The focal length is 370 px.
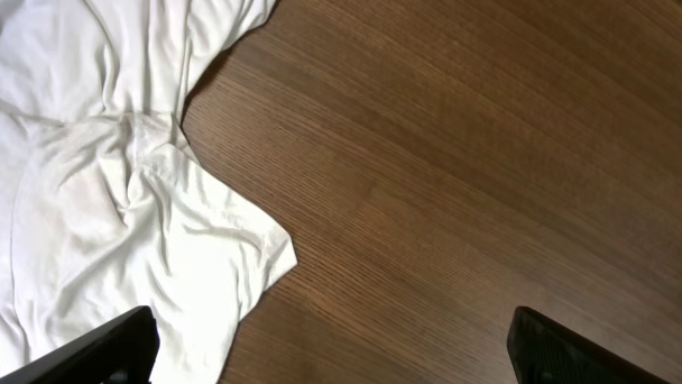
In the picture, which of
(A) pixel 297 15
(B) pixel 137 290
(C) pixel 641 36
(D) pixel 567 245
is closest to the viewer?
(B) pixel 137 290

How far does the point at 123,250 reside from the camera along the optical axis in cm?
21.9

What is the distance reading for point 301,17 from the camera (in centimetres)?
26.1

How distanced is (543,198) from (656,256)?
117 mm

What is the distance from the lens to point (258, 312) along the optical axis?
0.800 ft

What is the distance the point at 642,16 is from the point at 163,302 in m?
0.442

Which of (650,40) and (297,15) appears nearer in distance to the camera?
(297,15)

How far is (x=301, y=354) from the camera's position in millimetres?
248

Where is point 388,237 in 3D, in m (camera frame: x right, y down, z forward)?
(0.034, 0.033, 0.263)

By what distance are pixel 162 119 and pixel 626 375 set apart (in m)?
0.243

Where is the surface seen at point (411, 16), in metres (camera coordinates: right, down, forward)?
(0.053, -0.133, 0.277)

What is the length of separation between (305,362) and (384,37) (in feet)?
0.785

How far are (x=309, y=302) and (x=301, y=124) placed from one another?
4.89 inches

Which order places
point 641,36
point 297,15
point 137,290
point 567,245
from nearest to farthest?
point 137,290 < point 297,15 < point 567,245 < point 641,36

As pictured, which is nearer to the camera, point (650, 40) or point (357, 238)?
point (357, 238)

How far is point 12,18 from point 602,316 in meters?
0.461

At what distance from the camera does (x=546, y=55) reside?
11.65 inches

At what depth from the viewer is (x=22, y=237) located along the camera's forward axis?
0.210 m

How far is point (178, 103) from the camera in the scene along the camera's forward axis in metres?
0.235

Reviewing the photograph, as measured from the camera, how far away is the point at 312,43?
0.261 m

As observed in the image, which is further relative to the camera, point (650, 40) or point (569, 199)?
point (650, 40)

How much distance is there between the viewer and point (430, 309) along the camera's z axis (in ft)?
0.873

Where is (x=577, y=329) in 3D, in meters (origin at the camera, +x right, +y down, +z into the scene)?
(0.187, 0.109, 0.287)
